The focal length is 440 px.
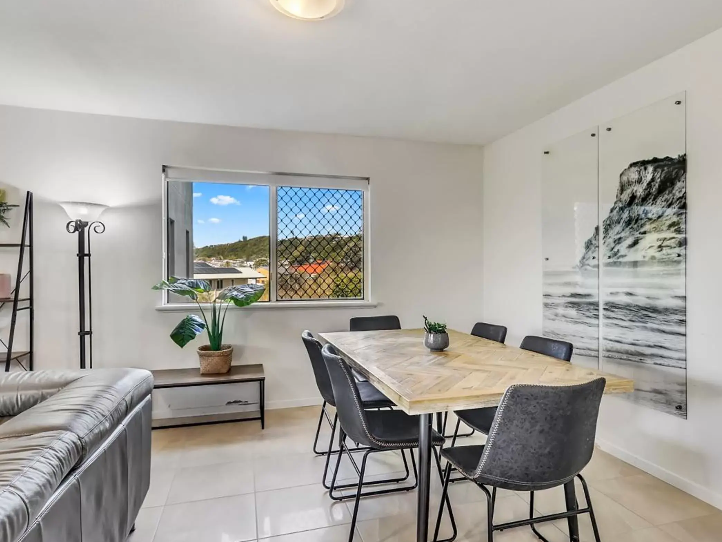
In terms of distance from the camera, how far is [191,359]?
3739 mm

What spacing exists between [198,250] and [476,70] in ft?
8.60

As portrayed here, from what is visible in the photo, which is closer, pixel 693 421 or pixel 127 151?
pixel 693 421

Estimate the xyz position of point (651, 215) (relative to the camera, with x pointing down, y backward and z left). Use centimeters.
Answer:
(-33, -254, -172)

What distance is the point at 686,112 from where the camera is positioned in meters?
2.33

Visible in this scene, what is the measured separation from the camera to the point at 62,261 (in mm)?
3511

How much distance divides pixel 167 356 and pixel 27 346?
3.19 feet

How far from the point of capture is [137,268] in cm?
363

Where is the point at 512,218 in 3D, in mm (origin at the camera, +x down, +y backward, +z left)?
(-472, -3881, -1359)

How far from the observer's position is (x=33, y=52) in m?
2.52

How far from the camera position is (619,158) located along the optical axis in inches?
108

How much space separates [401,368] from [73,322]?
2837mm

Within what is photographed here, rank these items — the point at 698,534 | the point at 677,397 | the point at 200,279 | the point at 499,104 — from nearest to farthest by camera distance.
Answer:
the point at 698,534 → the point at 677,397 → the point at 499,104 → the point at 200,279

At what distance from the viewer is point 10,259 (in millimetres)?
3434

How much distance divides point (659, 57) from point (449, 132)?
1.71 m

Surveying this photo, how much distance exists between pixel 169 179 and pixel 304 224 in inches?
46.0

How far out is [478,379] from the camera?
1.78 meters

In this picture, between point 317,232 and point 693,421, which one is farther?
point 317,232

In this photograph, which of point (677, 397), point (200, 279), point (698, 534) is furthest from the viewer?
point (200, 279)

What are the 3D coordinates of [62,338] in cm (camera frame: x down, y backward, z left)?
(51, -351, 227)

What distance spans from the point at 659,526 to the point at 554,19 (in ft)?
8.13

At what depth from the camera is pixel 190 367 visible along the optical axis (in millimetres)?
3717

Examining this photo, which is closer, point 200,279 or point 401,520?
point 401,520
